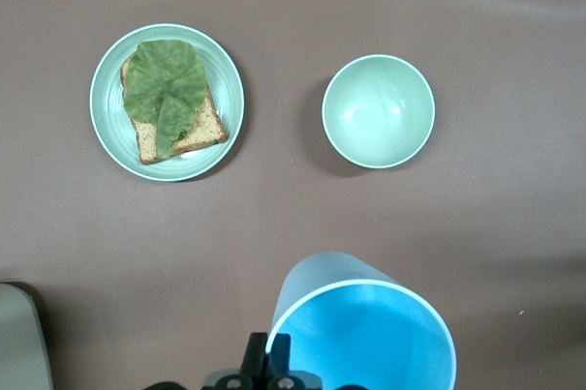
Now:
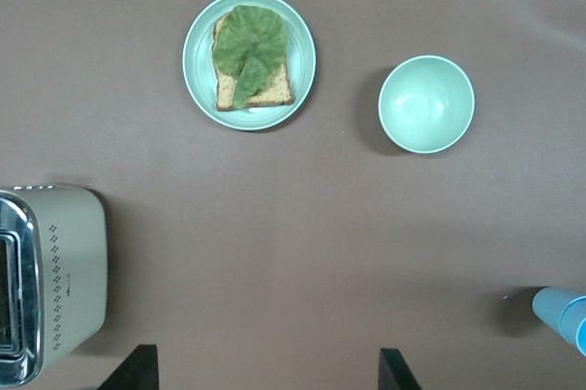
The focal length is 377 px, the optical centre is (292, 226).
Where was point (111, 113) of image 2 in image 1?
[24, 191]
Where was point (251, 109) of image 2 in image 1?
[183, 156]
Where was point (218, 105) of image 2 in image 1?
[141, 158]
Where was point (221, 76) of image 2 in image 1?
[139, 126]
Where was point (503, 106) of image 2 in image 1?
[468, 96]
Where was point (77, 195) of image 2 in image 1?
out of view
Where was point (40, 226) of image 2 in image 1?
out of view
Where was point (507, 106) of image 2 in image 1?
[472, 95]
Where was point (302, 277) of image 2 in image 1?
hidden
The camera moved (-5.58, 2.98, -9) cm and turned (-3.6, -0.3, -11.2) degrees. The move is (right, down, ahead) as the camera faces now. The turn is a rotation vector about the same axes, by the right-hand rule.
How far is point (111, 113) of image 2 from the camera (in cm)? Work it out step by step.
Match in image 1: (24, 191)
Lens distortion: small
With the camera's turn undone = (24, 191) rotated by (3.6, 0.3, 11.2) degrees = (38, 115)
Parallax in x = 38 - 111 = -73 px
Pixels from centre = 38 - 292 = -254 px
Depth = (focal length * move right - pixels from centre * move ahead) / parallax = (377 * (-5.58) - (-254) * (-9)) / (-73) = (-2103.66 - 2286) / (-73) = -4389.66 / (-73) = 60.1 cm
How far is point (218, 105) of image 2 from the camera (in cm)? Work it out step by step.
Match in image 1: (141, 158)
Lens distortion: small
With the camera's turn undone = (141, 158) rotated by (3.6, 0.3, 11.2) degrees = (160, 105)
Parallax in x = 160 - 218 = -58 px
Pixels from centre = 160 - 292 = -132 px
Depth = (focal length * move right - pixels from centre * move ahead) / parallax = (377 * (-5.58) - (-132) * (-9)) / (-58) = (-2103.66 - 1188) / (-58) = -3291.66 / (-58) = 56.8 cm
